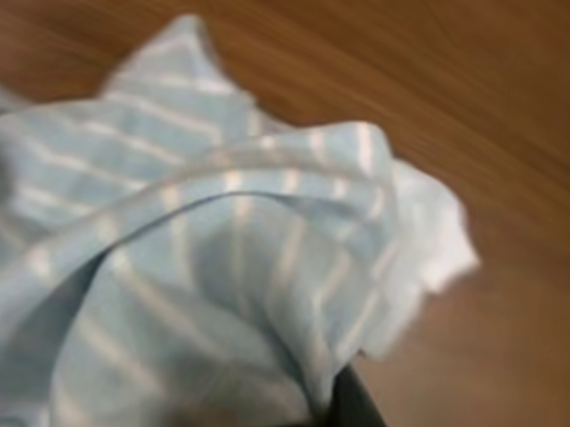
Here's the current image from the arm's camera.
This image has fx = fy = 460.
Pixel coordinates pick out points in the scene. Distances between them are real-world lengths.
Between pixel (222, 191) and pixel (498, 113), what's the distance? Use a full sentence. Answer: Pixel (222, 191) and pixel (498, 113) are 14.9 centimetres apart.
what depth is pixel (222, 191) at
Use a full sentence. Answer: The range from the camera to pixel (222, 191) is 14.4 centimetres.
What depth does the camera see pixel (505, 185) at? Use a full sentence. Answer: The camera's distance to pixel (505, 185) comes out to 21.9 centimetres.
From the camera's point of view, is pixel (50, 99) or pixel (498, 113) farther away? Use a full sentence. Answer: For pixel (498, 113) versus pixel (50, 99), the deeper object is pixel (498, 113).
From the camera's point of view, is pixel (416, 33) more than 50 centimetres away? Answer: No
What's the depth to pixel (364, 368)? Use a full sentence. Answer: The camera is separated from pixel (364, 368) by 18.3 centimetres.
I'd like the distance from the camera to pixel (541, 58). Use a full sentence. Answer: The depth of pixel (541, 58) is 23.0 centimetres.
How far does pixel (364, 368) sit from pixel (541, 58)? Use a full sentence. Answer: The direct distance between pixel (541, 58) and pixel (364, 368) works out to 18.3 centimetres.
